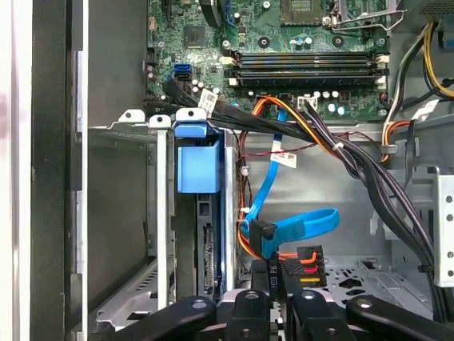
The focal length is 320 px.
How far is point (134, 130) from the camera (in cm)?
20.5
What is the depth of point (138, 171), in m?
0.309
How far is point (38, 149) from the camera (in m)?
0.164
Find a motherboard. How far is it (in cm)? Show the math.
Location: (240, 29)
Endpoints: (148, 39), (387, 39)
Size in pixels = 387 - 148 = 239 px
Real size ≈ 24.3 cm
Distance = focal length · real size / size in pixels = 320 · 24.3 / 239 = 32.5 cm
